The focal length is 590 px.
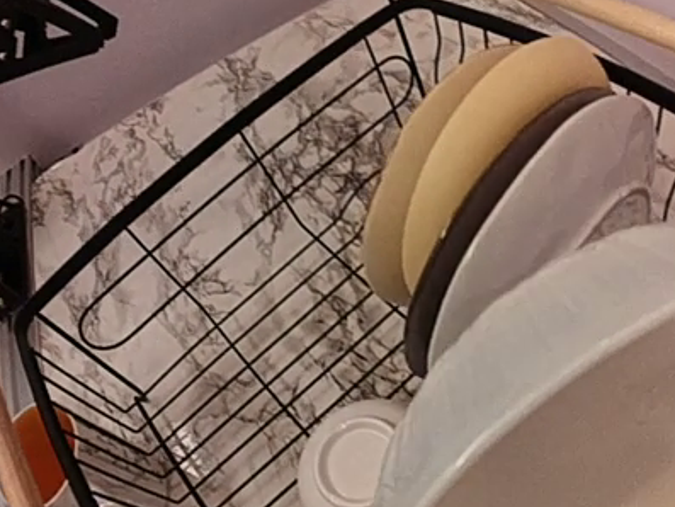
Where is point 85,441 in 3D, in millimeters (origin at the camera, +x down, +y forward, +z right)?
(134, 380, -180)

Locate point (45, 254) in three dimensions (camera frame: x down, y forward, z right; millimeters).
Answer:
(3, 685, -373)

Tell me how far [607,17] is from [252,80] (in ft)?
1.698

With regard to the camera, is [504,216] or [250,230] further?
[250,230]

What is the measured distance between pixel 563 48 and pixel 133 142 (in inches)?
24.26

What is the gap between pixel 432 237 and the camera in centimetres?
30.5

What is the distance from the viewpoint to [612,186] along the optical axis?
27.4 centimetres

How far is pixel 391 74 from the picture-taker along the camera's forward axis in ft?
2.161

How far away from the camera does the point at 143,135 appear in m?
0.757

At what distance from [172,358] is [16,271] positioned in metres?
0.297

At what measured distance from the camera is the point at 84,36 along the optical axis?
32.8 centimetres

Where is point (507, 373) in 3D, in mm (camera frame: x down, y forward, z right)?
(16, 74, 22)

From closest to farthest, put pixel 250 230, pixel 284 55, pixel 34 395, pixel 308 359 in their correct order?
1. pixel 34 395
2. pixel 308 359
3. pixel 250 230
4. pixel 284 55

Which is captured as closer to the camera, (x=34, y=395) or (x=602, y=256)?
(x=602, y=256)

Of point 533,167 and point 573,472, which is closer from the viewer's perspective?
point 573,472

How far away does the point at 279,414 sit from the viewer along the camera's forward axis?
0.458 meters

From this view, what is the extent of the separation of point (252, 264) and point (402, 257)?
26.0cm

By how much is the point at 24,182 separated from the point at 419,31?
610 millimetres

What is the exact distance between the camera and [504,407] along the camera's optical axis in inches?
2.64

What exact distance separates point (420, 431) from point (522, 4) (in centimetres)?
70.9

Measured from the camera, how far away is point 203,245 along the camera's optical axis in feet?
1.957

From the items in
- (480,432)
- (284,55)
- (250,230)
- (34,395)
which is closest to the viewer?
(480,432)

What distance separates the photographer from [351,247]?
1.747 ft
